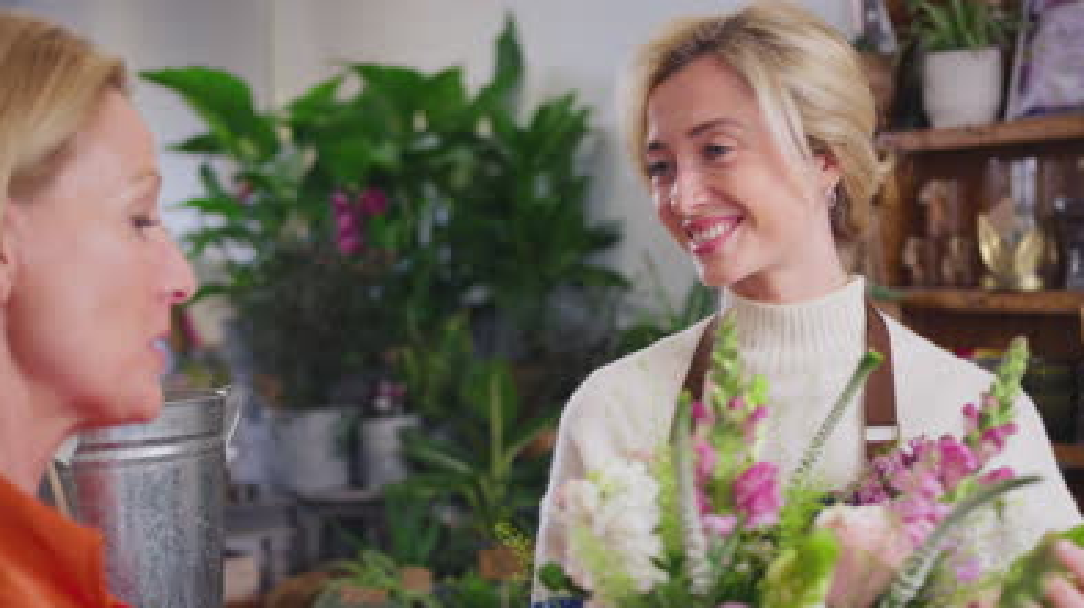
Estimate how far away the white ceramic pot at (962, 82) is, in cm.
373.2
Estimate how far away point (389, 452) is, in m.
5.102
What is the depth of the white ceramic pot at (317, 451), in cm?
520.3
